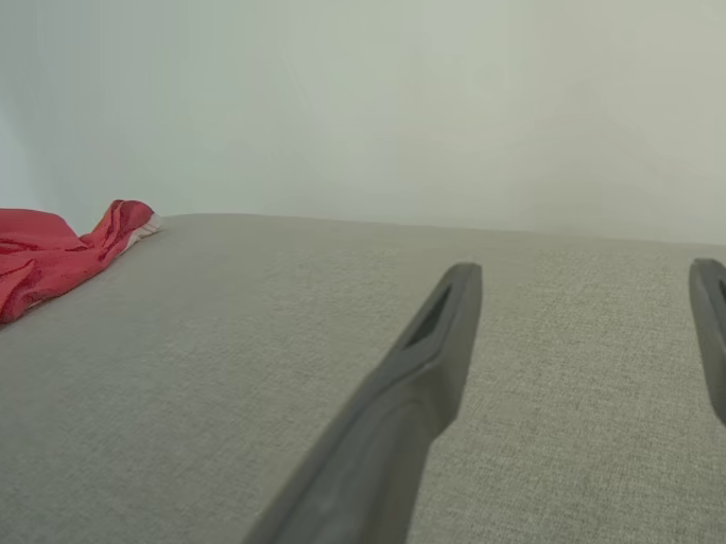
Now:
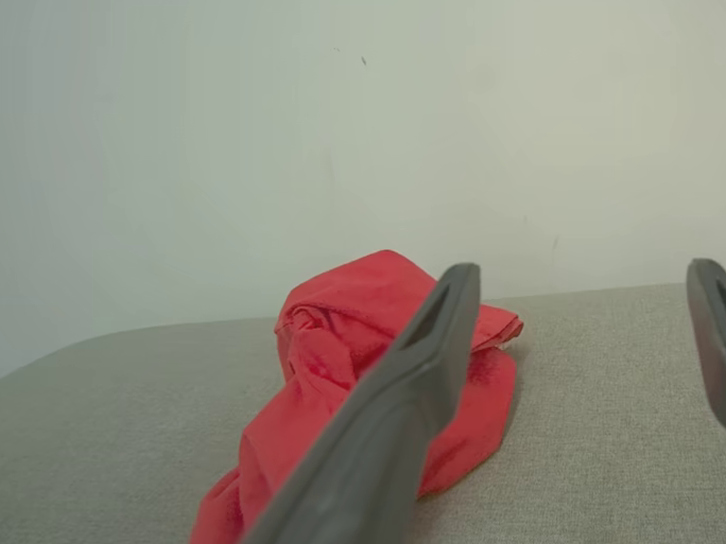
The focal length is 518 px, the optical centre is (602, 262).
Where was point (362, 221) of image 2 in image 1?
[450, 123]
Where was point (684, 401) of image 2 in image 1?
out of view
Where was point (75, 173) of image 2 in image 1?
[164, 38]
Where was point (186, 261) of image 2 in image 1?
[267, 147]
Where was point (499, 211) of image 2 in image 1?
[610, 129]
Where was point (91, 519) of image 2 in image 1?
[50, 461]
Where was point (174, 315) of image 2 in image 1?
[255, 204]
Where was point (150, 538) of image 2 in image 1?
[98, 512]
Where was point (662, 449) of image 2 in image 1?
out of view
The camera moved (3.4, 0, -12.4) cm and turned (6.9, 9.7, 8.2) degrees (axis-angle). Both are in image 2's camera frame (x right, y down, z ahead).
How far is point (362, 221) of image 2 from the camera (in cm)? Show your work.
Same point in image 1: (450, 123)
Lens distortion: small
Corrected for the turn = (450, 123) rotated by (-6.9, -9.7, -8.2) degrees = (339, 211)
Parallax in x = 339 - 362 = -23 px
Pixels from centre = 339 - 602 = -263 px
Depth = (focal length · move right - pixels from centre · move ahead) / parallax = (518 · 3.4 - (-263) · (-12.4)) / (-23) = (1761.2 - 3261.2) / (-23) = -1500 / (-23) = 65.2 cm
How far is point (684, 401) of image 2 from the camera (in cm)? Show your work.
Same point in image 1: out of view, so can't triangulate
Estimated depth ≈ 31.8 cm
